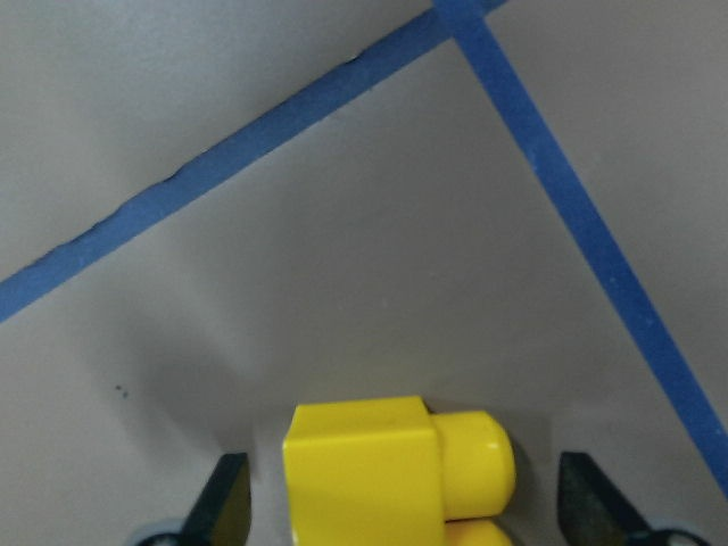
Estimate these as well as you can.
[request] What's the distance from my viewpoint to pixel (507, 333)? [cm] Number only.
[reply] 15.7
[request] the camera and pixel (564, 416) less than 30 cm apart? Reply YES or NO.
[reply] YES
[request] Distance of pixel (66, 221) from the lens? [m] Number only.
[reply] 0.156
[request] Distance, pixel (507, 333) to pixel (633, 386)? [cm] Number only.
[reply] 4.1
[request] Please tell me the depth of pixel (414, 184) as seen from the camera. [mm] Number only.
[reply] 154
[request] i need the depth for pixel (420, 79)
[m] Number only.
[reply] 0.153
